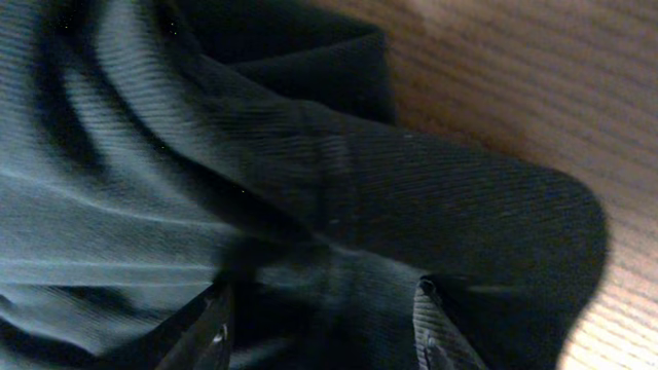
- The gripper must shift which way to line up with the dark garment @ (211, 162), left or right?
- left
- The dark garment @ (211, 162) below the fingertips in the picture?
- no
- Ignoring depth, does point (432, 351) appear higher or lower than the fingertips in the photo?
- lower
